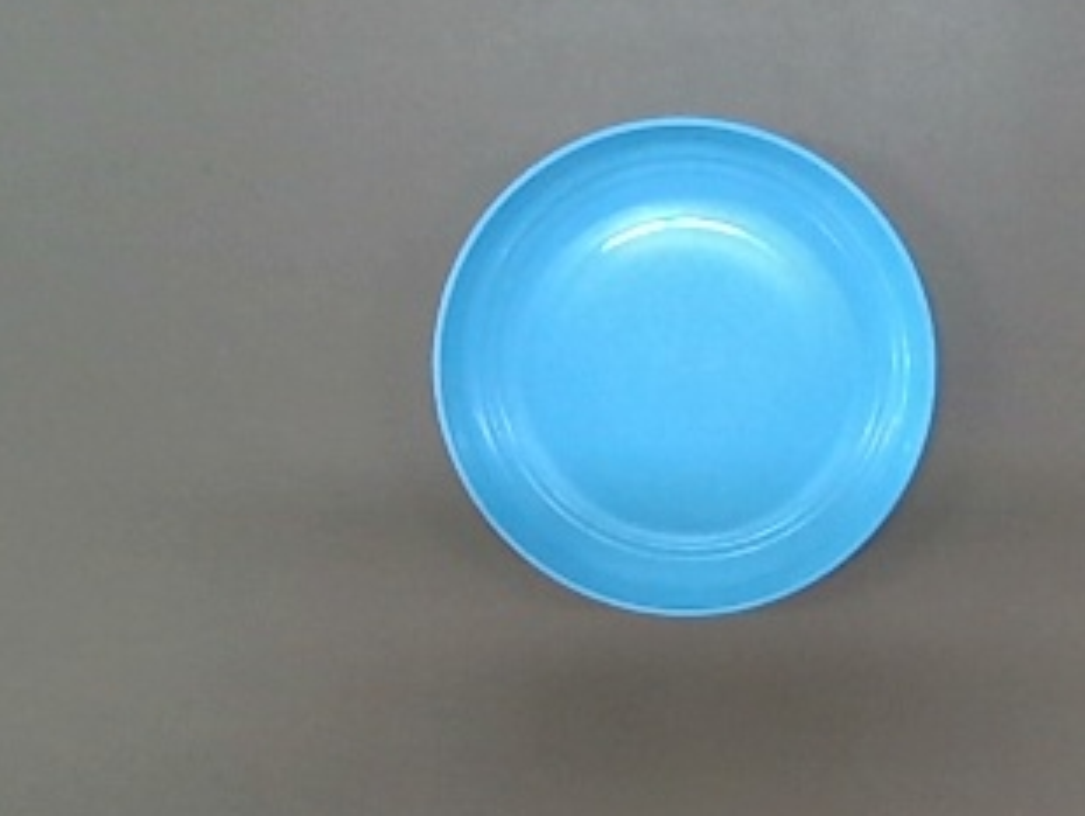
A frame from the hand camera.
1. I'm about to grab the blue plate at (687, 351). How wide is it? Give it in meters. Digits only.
0.195
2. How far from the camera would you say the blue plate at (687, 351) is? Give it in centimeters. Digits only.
54.9
